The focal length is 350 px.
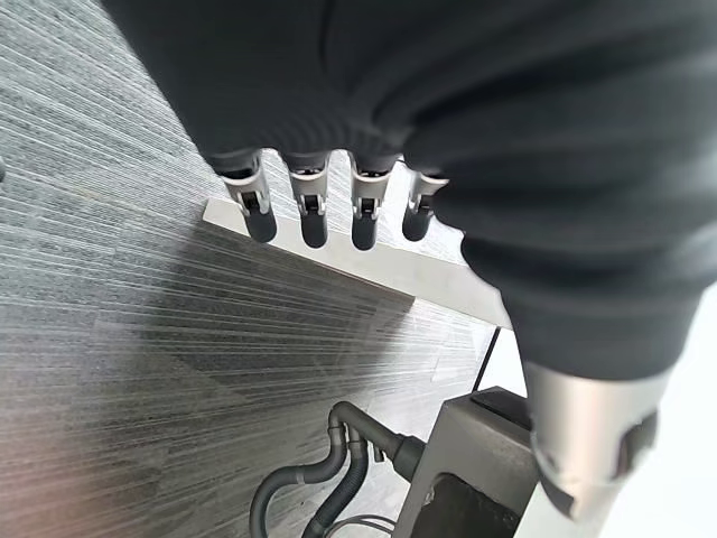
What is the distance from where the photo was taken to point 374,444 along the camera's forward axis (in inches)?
28.33

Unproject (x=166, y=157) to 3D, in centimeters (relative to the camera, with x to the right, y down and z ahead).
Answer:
(-35.4, -23.4, 62.1)

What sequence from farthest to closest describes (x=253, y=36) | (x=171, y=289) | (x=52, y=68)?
(x=171, y=289) → (x=52, y=68) → (x=253, y=36)

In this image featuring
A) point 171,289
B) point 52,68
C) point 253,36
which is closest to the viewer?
point 253,36

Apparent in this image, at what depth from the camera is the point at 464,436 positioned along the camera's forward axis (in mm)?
469

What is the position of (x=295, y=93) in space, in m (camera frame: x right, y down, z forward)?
(-0.013, -0.036, 0.064)

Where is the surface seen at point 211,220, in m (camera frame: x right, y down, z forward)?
(-0.306, -0.137, 0.692)

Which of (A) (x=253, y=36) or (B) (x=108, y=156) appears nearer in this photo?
(A) (x=253, y=36)

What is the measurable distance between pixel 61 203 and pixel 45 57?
196mm

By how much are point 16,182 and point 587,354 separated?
2.268 ft

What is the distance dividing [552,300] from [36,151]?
0.682 m

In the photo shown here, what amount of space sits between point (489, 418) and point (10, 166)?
0.732 m

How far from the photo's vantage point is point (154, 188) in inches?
24.47

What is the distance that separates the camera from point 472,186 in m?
0.065

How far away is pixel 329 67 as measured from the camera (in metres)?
0.057

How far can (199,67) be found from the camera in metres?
0.061

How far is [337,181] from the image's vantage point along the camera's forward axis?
94.1 centimetres

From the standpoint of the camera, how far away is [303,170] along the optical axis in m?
0.135

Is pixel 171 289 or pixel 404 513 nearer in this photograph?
pixel 404 513

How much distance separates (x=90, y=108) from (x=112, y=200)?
0.449 ft

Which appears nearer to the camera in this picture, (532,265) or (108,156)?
(532,265)

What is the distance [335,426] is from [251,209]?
27.37 inches

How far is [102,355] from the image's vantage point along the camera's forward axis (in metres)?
0.647
